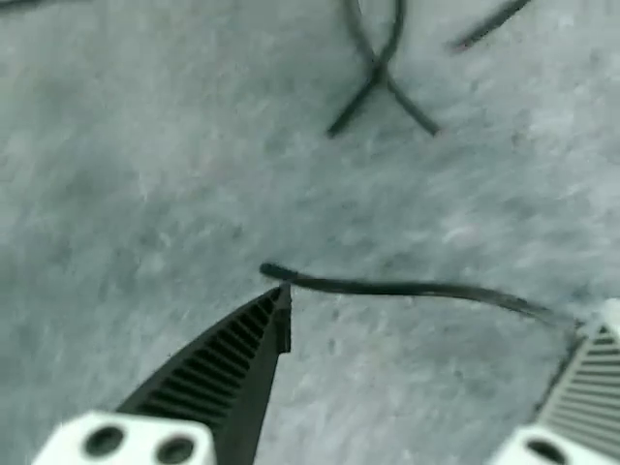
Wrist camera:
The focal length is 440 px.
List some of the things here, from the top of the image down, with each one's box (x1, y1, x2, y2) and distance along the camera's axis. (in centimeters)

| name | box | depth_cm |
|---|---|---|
| black cable piece | [327, 0, 440, 138] | 17.4 |
| black cable piece | [451, 0, 532, 51] | 17.0 |
| black cable piece | [260, 263, 567, 326] | 16.2 |

